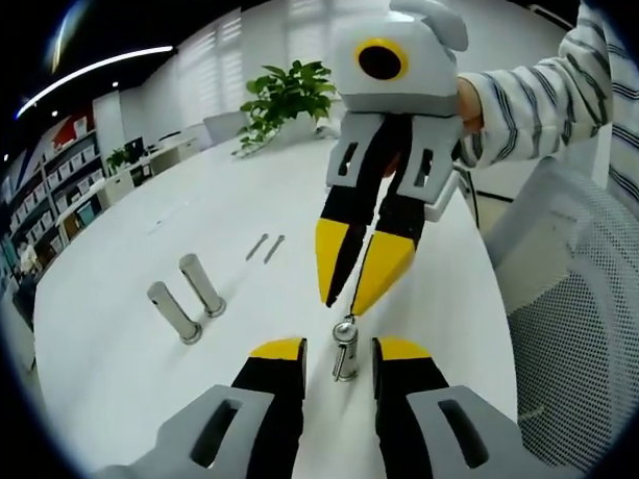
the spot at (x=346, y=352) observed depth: 10.8 centimeters
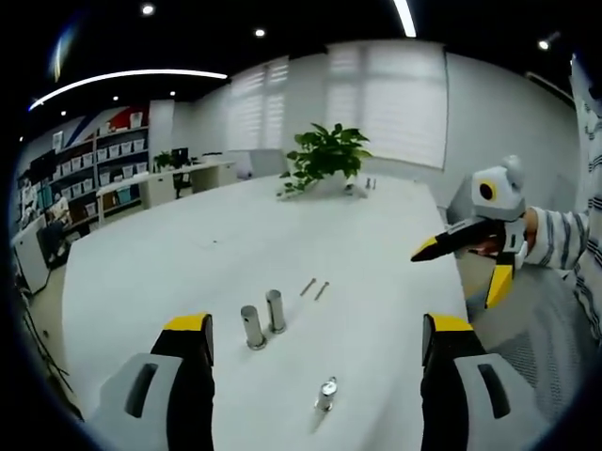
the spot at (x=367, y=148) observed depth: 237.3 centimeters
